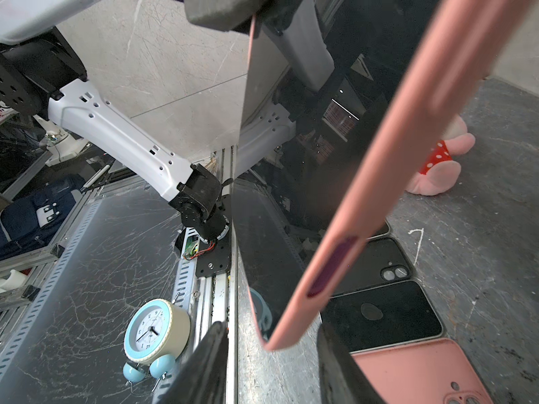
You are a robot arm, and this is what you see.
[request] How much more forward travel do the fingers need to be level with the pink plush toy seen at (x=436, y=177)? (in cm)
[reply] Close to 28.9 cm.
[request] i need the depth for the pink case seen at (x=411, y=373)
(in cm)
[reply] 26.9 cm.
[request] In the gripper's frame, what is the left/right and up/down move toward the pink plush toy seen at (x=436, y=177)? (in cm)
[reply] Go 26.7 cm to the right and 4.4 cm down.
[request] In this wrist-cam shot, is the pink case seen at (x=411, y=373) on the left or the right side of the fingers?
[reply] For the pink case seen at (x=411, y=373), it's right.
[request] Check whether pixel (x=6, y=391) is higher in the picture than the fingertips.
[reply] No.
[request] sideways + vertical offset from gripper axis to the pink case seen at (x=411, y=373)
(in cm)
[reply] Aligning the claw with the pink case seen at (x=411, y=373) in the gripper frame takes 16.4 cm to the right and 20.3 cm down.
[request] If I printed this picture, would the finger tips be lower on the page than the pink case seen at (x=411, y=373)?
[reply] No.
